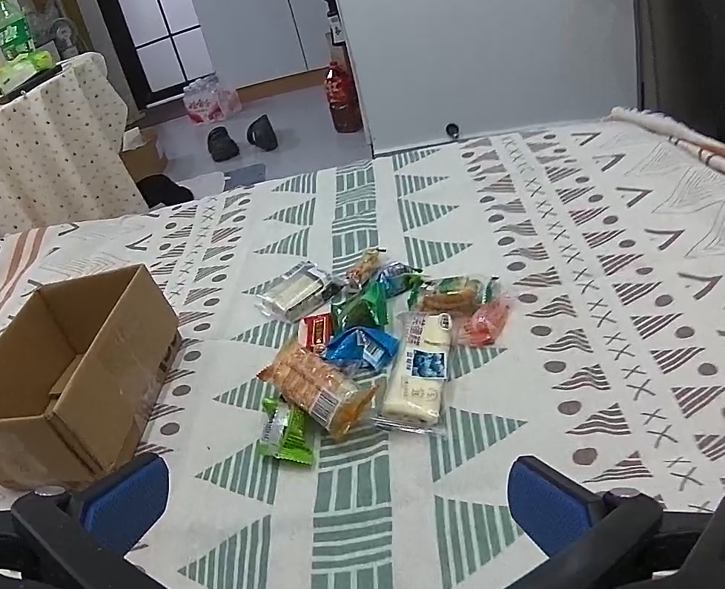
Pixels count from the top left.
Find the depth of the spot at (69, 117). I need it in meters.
The spot at (69, 117) sits about 0.994 meters away.

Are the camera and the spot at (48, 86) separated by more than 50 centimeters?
yes

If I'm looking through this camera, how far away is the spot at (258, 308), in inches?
Roughly 22.8 inches from the viewpoint.

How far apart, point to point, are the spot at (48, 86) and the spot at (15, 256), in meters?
It's about 0.365 meters.

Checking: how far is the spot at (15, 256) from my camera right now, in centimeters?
Roughly 84.3 centimeters from the viewpoint.

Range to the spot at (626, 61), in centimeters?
About 157.1 centimeters.

